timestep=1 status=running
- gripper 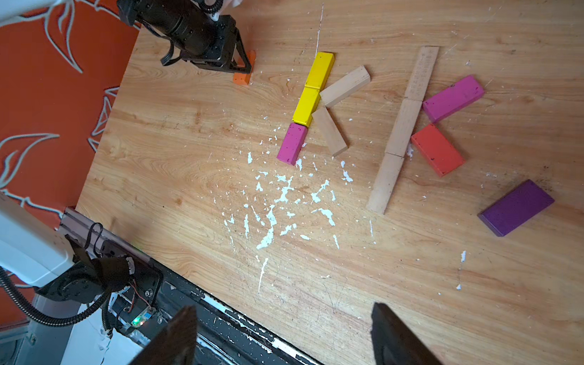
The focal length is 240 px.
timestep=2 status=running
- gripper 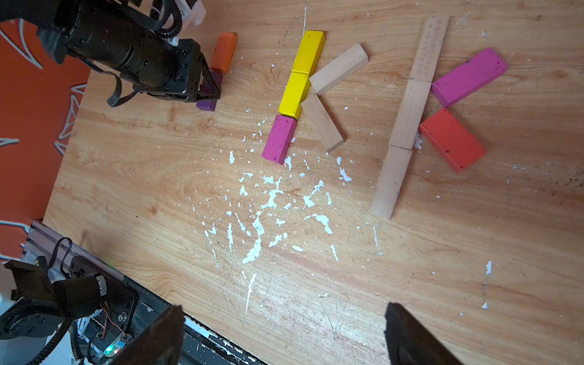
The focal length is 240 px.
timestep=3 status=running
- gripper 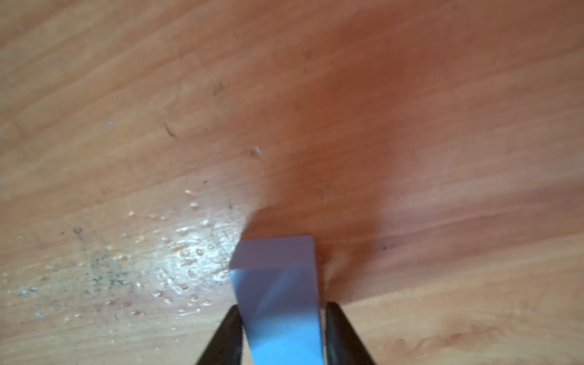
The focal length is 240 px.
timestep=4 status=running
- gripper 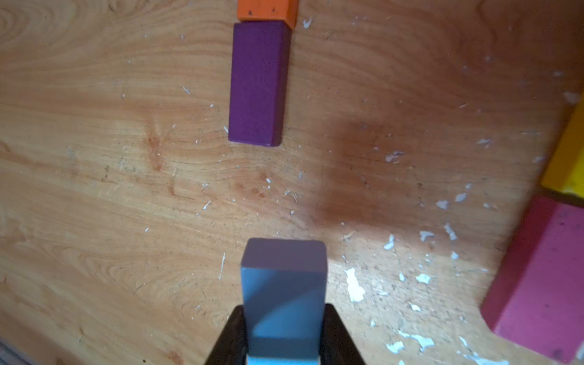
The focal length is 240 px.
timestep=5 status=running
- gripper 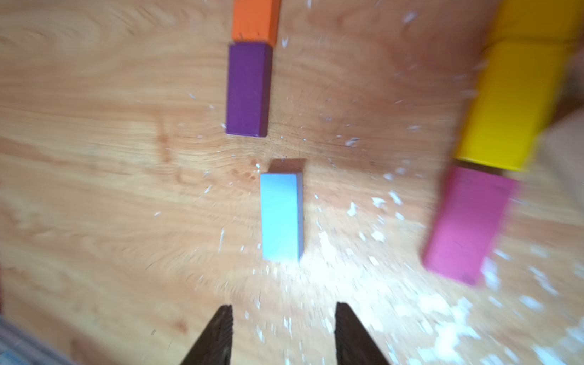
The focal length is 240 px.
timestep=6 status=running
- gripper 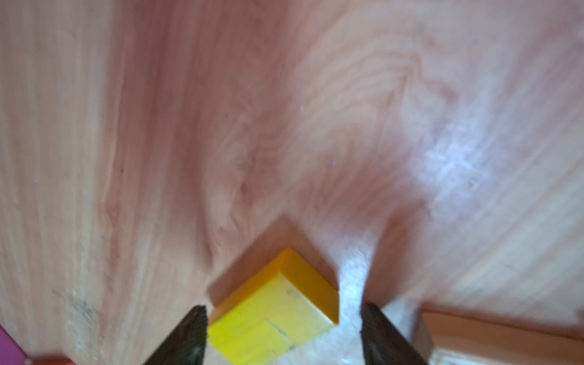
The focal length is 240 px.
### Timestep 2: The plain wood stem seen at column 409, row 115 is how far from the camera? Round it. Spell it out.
Eleven inches.

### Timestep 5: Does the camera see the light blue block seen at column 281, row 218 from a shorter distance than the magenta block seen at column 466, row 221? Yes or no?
No.

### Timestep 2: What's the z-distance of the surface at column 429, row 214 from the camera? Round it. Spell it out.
Ten inches.

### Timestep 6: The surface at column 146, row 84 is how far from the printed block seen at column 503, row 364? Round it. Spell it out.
Six inches.

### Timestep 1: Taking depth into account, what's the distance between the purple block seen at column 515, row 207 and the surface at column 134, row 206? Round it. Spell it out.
Twenty-six inches.

